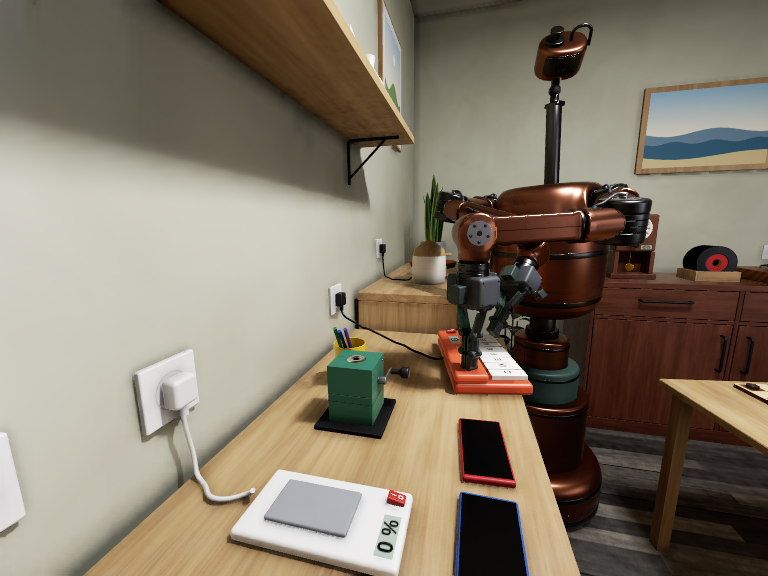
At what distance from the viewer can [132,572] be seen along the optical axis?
13.07 inches

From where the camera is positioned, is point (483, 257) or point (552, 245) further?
point (552, 245)

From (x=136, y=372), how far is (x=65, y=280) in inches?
5.14

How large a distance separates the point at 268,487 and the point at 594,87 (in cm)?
258.5

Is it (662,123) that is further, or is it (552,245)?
(662,123)

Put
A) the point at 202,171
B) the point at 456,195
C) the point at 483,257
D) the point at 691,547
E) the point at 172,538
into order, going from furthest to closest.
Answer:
the point at 691,547 > the point at 456,195 > the point at 483,257 > the point at 202,171 > the point at 172,538

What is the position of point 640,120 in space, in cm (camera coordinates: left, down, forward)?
(-153.6, -100.3, 196.7)

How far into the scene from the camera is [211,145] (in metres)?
0.503

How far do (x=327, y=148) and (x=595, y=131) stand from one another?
1.935 m

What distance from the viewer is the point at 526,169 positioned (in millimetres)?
2161

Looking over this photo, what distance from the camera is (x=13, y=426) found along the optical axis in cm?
29.1

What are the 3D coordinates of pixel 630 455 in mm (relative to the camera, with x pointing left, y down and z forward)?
(-1244, 845, 1657)

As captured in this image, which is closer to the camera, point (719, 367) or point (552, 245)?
point (552, 245)

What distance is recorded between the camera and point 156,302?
42.2 cm

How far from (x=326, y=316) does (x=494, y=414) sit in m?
0.524

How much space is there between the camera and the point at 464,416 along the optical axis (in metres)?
0.600

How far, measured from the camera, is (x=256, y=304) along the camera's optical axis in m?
0.625

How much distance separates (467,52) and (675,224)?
5.550ft

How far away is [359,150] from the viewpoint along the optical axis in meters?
1.178

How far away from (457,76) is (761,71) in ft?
5.379

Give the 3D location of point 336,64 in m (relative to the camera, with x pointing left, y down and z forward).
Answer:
(0.082, -0.387, 0.569)

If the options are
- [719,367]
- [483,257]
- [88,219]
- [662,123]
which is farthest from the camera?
[662,123]

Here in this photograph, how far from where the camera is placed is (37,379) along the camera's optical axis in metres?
0.306
